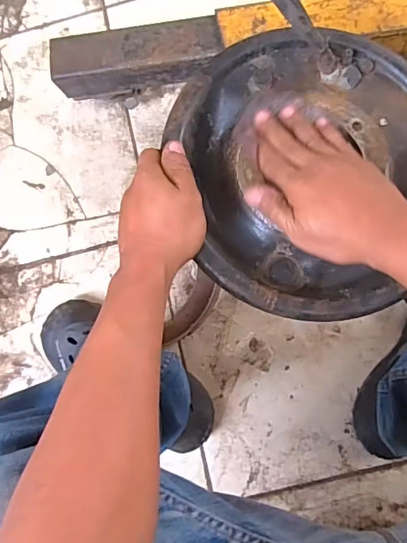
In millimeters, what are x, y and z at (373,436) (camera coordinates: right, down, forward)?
(221, 210, 636)

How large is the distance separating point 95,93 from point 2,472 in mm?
517

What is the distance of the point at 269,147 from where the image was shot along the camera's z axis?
0.405m

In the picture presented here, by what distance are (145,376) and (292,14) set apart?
0.999ft

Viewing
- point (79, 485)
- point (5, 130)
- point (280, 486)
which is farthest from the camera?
point (5, 130)

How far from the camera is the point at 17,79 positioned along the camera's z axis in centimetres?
80.0

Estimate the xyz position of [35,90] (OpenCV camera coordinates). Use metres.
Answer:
(-0.285, -0.309, 0.795)

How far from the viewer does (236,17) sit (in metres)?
0.580

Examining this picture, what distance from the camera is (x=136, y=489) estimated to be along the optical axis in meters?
0.277

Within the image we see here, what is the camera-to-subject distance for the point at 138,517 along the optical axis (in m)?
0.276

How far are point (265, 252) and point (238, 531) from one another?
8.39 inches

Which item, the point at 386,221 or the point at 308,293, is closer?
the point at 386,221

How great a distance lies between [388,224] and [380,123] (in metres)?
0.146

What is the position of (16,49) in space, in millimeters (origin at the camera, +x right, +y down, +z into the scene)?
(-322, -384, 802)

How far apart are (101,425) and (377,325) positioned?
51.9cm

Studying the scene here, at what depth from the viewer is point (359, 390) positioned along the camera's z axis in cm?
69.4

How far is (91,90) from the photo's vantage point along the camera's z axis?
2.141 feet

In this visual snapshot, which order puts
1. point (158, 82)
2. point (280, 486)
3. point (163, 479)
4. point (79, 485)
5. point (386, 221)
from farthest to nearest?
point (280, 486) → point (158, 82) → point (163, 479) → point (386, 221) → point (79, 485)

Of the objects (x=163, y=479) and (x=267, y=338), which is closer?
(x=163, y=479)

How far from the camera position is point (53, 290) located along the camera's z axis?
769mm

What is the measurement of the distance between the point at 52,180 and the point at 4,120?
0.458 ft

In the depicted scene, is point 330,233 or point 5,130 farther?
point 5,130

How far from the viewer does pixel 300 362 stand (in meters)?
0.712
